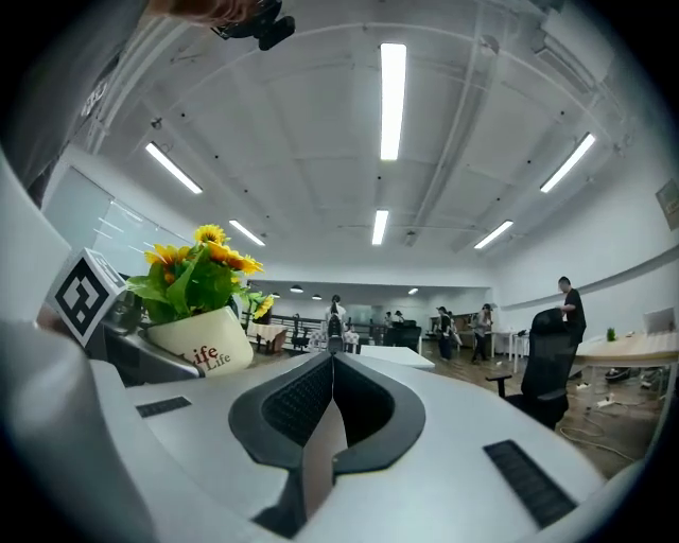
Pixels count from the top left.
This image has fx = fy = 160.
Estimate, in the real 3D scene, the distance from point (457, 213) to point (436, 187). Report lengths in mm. About 1079 mm.
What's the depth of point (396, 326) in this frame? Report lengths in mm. About 3392 mm.
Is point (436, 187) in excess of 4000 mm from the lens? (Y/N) N.
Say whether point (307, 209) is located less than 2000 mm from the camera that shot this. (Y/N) N.
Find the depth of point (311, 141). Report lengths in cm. About 216.9 cm.
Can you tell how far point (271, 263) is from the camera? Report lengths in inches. About 200.6 in.
